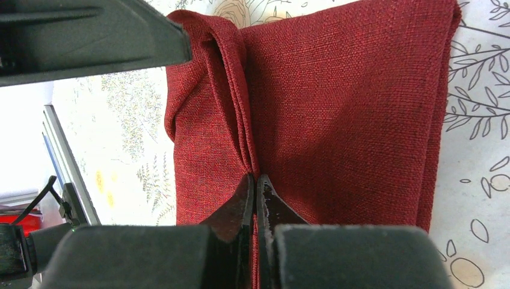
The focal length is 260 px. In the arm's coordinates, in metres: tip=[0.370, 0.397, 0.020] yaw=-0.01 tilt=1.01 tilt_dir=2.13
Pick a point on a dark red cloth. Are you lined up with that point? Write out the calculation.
Dark red cloth: pixel (307, 94)
Going straight down, the gripper lands at: (262, 178)
Error right in the image: about 0.031 m
Error up in the image: about 0.045 m
Image right, in the arm's axes = (cos(yaw), sin(yaw)) = (cos(-0.01), sin(-0.01)) = (1.000, -0.010)
Image up, in the arm's axes = (-sin(yaw), cos(yaw)) = (0.010, 1.000)
Move = error right * image right + error up * image up = 0.031 * (1.000, -0.010) + 0.045 * (0.010, 1.000) = (0.031, 0.045) m
Target = tip + move = (0.370, 0.397) + (0.031, 0.045) = (0.401, 0.442) m
Distance to move = sqrt(0.031^2 + 0.045^2) = 0.055 m
Lined up (within 0.02 m)? 0.055 >= 0.02, so no
